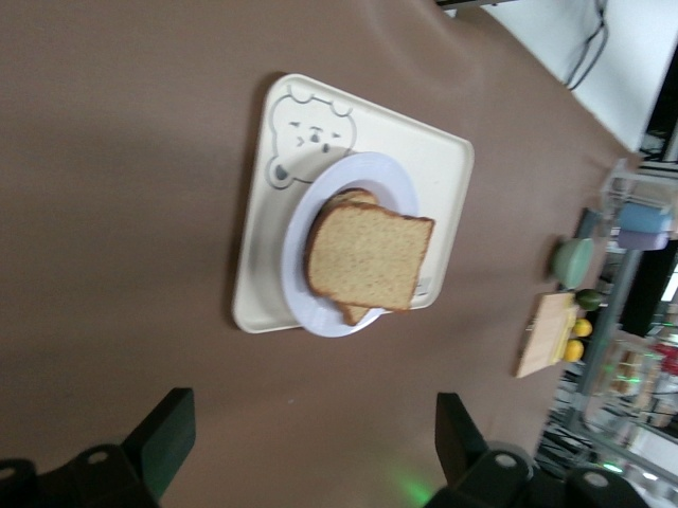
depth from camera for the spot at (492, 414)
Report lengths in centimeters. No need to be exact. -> 107 centimeters
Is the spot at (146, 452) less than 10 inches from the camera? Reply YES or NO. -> YES
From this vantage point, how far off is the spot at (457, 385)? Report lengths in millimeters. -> 865 millimeters
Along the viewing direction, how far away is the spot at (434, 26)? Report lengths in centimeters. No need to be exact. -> 51 centimeters
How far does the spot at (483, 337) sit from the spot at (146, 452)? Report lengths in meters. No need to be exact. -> 0.86 meters
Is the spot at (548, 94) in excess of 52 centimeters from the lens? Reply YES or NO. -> YES
